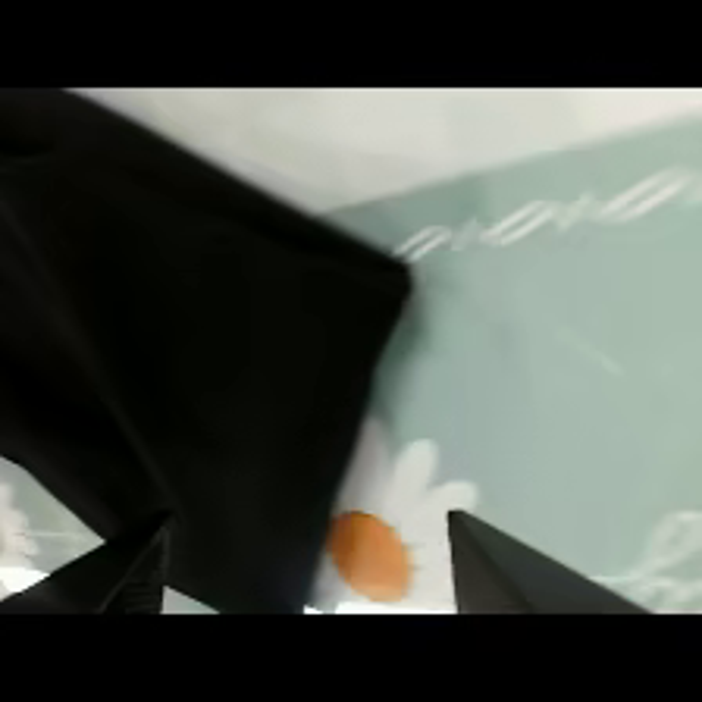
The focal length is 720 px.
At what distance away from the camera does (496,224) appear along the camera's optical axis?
225 mm

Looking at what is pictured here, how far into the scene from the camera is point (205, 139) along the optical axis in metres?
0.284

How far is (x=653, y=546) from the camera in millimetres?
224

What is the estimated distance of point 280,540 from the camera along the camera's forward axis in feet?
1.022

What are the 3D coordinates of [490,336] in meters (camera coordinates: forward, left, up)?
(0.236, -0.061, 0.017)

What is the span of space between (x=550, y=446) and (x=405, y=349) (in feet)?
0.194

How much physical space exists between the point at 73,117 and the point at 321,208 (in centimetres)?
11.3

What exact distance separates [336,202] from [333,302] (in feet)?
0.118

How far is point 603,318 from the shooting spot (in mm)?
213

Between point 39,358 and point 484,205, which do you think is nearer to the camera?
point 484,205

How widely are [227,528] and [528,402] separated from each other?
0.148m

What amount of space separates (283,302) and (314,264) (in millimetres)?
20

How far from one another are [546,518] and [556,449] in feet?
0.085

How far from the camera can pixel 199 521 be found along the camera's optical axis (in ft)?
1.063

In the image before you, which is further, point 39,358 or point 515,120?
point 39,358

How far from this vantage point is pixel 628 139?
0.651 ft

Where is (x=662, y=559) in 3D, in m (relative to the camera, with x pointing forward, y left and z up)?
(0.223, -0.111, -0.053)

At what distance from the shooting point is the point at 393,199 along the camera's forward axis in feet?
0.801

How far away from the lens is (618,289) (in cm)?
20.9

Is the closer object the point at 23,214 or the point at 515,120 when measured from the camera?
the point at 515,120

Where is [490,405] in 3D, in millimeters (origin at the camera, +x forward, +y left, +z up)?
(244, -63, -5)
